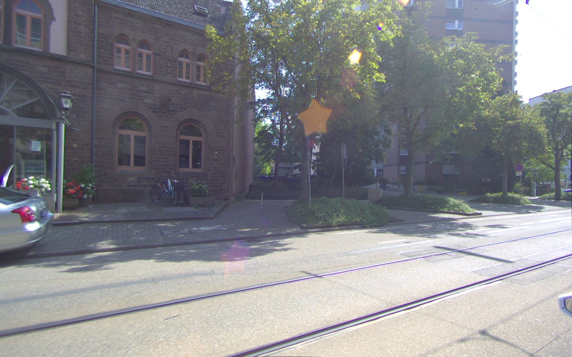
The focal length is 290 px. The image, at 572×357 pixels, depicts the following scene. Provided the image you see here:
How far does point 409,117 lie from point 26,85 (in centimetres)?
1776

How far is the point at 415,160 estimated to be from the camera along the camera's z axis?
42422mm

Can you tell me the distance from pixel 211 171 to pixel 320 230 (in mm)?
7198

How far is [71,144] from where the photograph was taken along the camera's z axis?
1116 centimetres

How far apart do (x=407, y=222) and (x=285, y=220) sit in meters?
4.98

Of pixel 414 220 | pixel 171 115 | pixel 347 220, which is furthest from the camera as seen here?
pixel 171 115

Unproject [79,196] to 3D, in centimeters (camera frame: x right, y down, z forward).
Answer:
(-744, 54, 1045)

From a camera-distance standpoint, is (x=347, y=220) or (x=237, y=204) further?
(x=237, y=204)

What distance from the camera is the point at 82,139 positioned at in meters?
11.3

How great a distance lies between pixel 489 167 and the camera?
3299cm

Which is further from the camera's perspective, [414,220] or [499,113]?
[499,113]

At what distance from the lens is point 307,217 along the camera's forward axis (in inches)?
391

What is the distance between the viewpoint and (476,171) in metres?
35.2

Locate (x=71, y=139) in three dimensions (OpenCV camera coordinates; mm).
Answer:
(-8242, -1498, 11139)

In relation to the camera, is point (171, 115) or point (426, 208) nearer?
point (171, 115)

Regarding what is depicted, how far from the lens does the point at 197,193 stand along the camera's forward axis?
12.3 metres

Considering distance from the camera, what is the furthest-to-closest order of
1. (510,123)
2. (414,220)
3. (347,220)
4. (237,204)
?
(510,123) → (237,204) → (414,220) → (347,220)

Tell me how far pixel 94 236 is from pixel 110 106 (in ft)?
22.7

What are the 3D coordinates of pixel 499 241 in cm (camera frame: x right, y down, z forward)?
(540, 150, 752)

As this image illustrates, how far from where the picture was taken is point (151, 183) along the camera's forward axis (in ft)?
42.6

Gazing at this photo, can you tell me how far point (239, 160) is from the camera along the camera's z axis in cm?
2165

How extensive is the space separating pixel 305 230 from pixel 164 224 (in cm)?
435

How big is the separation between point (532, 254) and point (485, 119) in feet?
65.0
